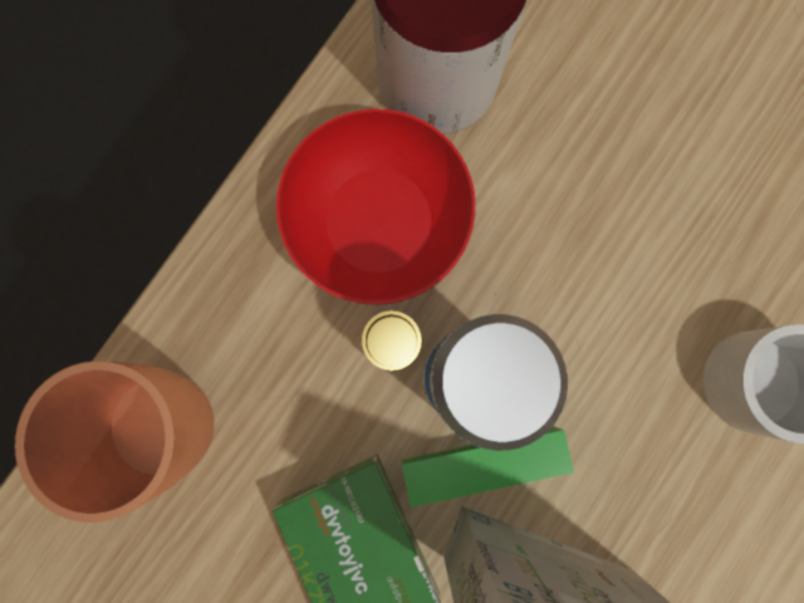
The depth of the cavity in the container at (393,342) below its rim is 20 mm.
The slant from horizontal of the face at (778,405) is 0°.
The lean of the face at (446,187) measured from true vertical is 41°.
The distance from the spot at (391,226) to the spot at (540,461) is 161 mm.
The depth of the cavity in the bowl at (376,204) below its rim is 37 mm.
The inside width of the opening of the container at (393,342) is 29 mm.
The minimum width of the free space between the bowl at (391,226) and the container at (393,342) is 5 mm.
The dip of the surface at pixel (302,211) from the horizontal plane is 50°.
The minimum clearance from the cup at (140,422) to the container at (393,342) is 93 mm.
